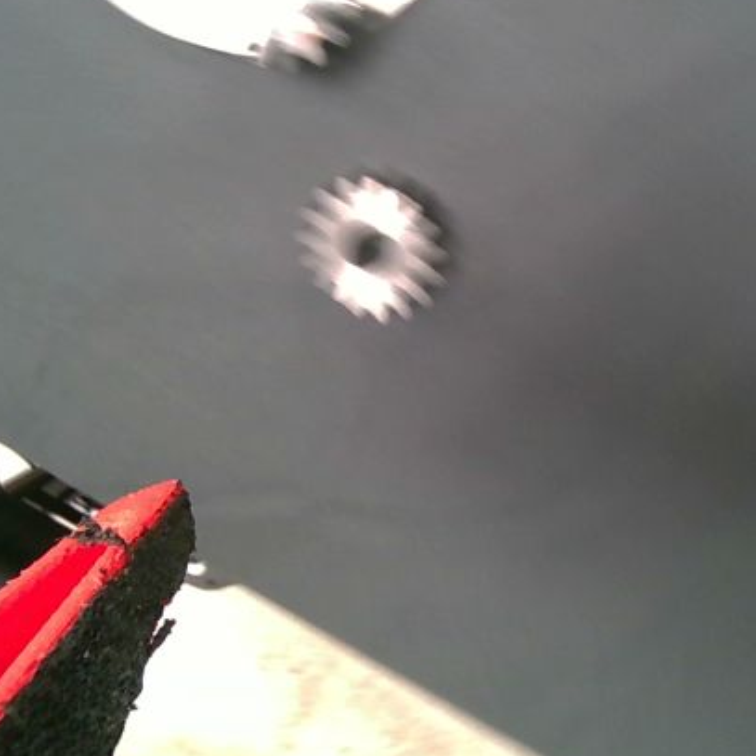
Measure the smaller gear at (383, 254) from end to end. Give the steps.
True size ≈ 5.2 cm
Edge pixels: (305, 209), (435, 285)
Apparent size = √((435 − 305)² + (285 − 209)²) = 151 px
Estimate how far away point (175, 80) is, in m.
0.225
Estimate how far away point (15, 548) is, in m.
0.562
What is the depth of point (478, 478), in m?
0.267
